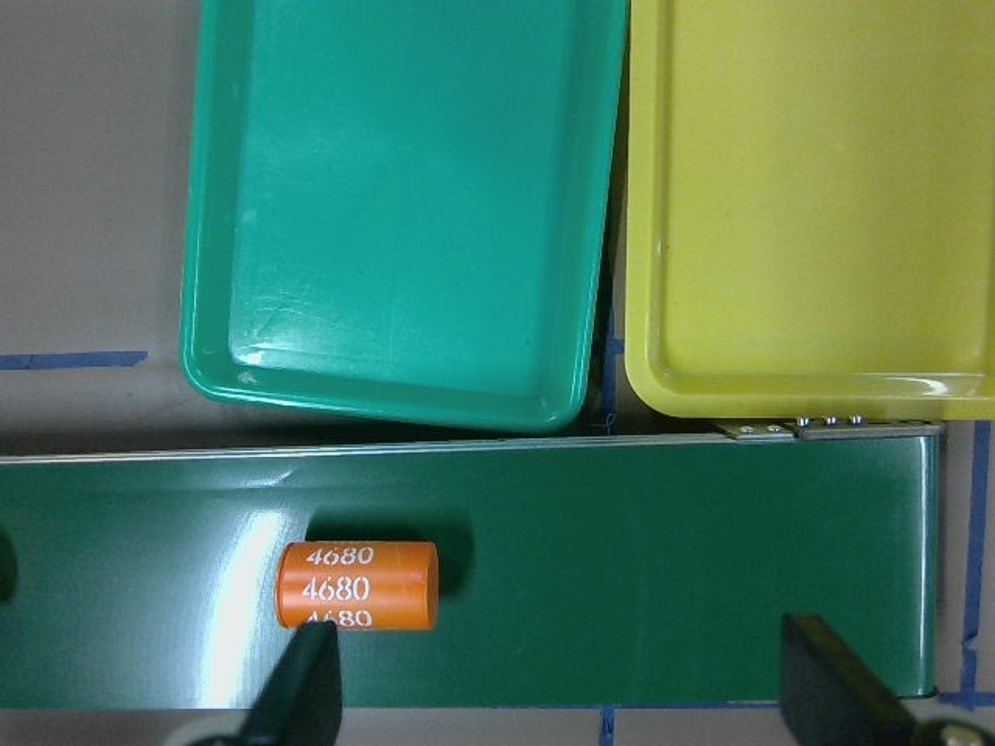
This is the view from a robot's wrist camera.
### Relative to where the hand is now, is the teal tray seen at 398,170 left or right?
left

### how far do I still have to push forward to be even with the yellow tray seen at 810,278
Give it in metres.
0.302 m

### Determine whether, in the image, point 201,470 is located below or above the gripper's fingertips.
above

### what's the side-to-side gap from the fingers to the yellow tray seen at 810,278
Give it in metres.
right by 0.180 m

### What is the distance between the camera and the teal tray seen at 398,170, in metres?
0.455 m

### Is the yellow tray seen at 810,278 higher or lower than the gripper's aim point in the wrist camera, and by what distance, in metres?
up by 0.084 m

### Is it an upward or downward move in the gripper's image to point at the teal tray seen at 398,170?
up

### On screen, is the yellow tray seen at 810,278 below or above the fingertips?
above

